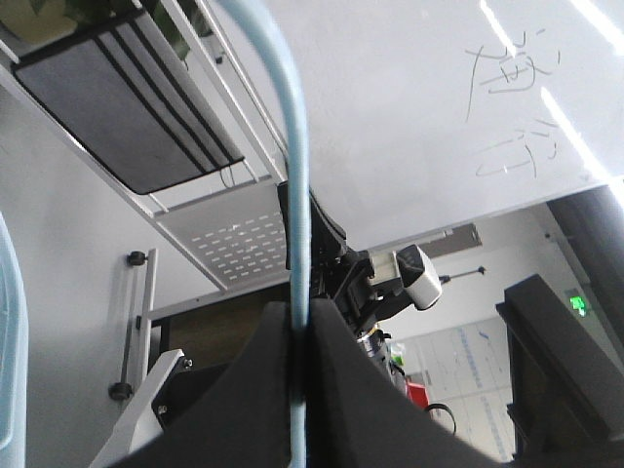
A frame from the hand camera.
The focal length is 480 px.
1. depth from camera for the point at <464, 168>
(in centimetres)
125.2 cm
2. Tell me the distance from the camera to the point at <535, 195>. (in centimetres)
136.4 cm
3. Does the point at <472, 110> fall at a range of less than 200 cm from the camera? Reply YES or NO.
YES
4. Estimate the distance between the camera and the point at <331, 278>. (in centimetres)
40.1 cm
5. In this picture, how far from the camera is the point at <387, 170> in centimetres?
105.4 cm
